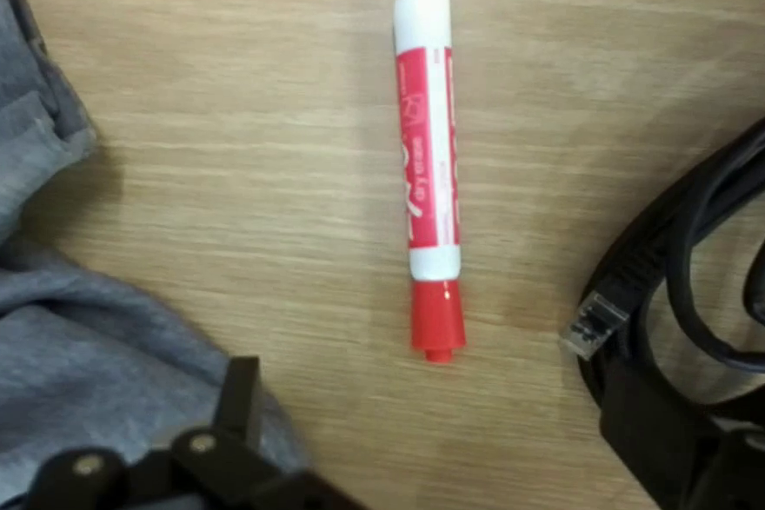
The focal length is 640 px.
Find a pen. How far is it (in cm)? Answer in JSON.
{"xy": [422, 23], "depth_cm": 20.0}
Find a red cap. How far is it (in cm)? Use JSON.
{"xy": [438, 309], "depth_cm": 21.2}
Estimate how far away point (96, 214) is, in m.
0.239
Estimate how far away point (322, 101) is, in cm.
22.4
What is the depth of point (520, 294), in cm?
22.1
